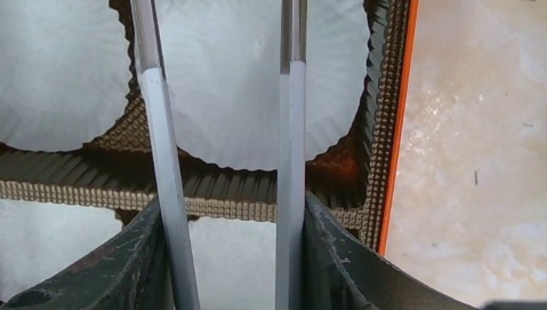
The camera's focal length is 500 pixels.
Input: Given 6 inches, is the surface at 178,260 nearer the camera than that? Return JSON.
Output: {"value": true}
Input: In this photo, does the surface at 376,1 lie less than 6 inches from the point the shot was taken from? Return JSON.
Output: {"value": false}
Input: The surface at 160,114 to the surface at 376,1, how far, in inches? Return JSON.
Output: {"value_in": 4.8}
